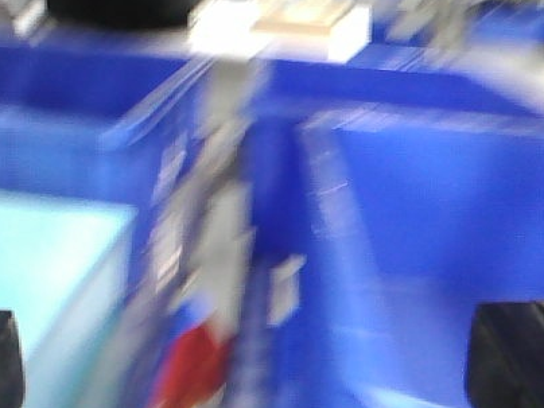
Operator: How far back from the lens is pixel <458, 274>?
A. 25.4 inches
B. 247.2 inches
C. 54.2 inches
D. 115.8 inches
Robot: A. 25.4 inches
Operator: Estimate how far from the lens pixel <136, 104> is.
A. 48.2 inches
B. 34.4 inches
Robot: B. 34.4 inches
Operator: what depth is pixel <288, 206> at
A. 18.2 inches
B. 28.3 inches
Robot: B. 28.3 inches
Operator: Estimate how far pixel <376, 175> lies from pixel <458, 274> in the physical scene.
A. 5.0 inches
B. 1.8 inches
C. 3.0 inches
Robot: A. 5.0 inches
Operator: Pixel <300, 66> or pixel <419, 279>: which one is nearer the camera?
A. pixel <300, 66>
B. pixel <419, 279>
Robot: B. pixel <419, 279>
